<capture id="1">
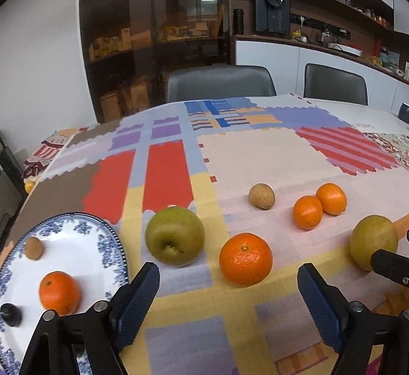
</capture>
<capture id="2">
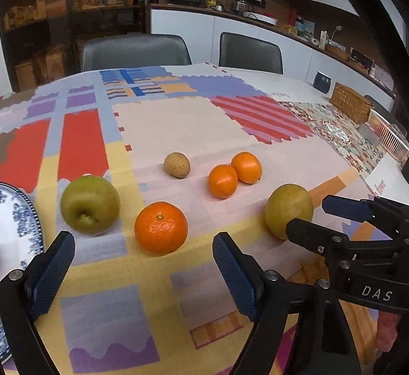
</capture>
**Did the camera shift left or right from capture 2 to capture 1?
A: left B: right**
A: left

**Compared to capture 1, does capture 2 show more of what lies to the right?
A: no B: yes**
B: yes

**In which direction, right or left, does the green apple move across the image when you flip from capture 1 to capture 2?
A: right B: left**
B: left

